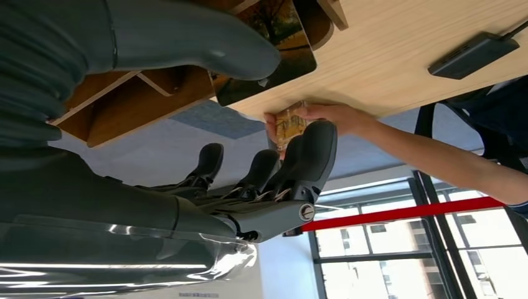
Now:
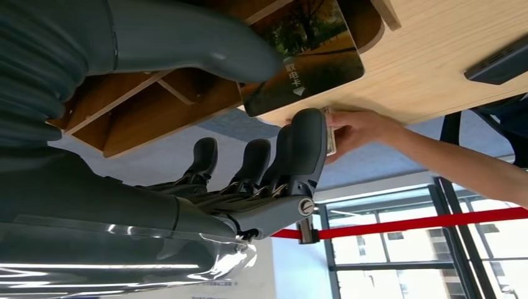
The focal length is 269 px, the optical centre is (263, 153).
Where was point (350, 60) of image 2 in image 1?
[305, 55]
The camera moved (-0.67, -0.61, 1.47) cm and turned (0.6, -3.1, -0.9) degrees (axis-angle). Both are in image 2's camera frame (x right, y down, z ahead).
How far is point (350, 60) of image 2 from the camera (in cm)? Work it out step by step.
Match in image 1: (305, 55)
Lens distortion: small
With the camera's turn undone = (305, 55) rotated by (-0.6, 3.1, 0.9) degrees = (321, 58)
Shift in x = 321 - 350 = -29 px
Pixels from centre = 321 - 263 = 58 px
Depth = (focal length * move right - pixels from centre * move ahead) / shift = (269 * (-0.67) - 58 * 1.47) / (-29) = (-180.23 - 85.26) / (-29) = -265.49 / (-29) = 9.2 cm
